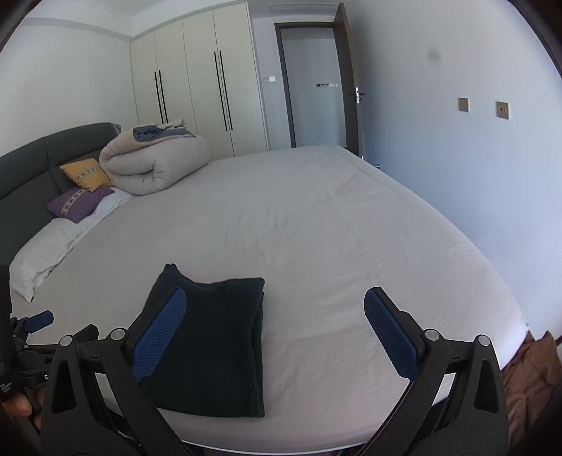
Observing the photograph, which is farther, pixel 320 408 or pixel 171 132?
pixel 171 132

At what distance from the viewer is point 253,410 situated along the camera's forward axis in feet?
0.65

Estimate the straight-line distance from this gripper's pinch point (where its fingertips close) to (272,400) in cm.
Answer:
23.1

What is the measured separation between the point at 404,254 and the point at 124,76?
13.783 feet

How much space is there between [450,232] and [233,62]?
3.33 meters

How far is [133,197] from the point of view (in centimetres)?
142.3

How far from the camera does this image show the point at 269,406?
0.23 m

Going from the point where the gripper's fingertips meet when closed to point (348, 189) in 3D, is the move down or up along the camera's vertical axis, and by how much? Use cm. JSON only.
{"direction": "up", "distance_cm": 19.8}

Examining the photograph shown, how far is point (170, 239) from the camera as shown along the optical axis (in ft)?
2.22

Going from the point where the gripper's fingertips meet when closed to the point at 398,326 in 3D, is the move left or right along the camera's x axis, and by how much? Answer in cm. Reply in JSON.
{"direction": "right", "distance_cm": 5.1}

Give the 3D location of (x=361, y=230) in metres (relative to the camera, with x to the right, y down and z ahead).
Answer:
(0.236, 0.004, 0.573)

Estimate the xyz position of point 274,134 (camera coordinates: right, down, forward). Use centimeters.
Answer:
(-2.3, -152.3, 325.7)

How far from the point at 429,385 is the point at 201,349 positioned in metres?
0.32

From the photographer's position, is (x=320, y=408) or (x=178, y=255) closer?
(x=320, y=408)

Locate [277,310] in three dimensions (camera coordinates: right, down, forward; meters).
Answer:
(0.002, 0.151, 0.386)

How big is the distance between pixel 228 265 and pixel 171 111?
3.46 metres

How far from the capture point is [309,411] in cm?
21.6

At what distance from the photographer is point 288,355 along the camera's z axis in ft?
1.00

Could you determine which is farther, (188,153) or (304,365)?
(188,153)

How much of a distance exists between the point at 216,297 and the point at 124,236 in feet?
2.17

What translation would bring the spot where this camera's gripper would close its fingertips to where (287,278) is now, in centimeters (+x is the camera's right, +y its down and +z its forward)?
(2.2, 6.9, 33.2)

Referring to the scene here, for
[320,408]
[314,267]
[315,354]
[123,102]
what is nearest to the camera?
[320,408]

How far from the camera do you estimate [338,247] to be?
52.9cm

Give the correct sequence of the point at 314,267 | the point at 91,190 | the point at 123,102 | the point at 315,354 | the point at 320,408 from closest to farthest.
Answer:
the point at 320,408, the point at 315,354, the point at 314,267, the point at 91,190, the point at 123,102

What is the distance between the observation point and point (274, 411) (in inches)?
8.70

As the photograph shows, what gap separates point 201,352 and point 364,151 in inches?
117.91

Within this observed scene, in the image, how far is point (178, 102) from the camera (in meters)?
2.79
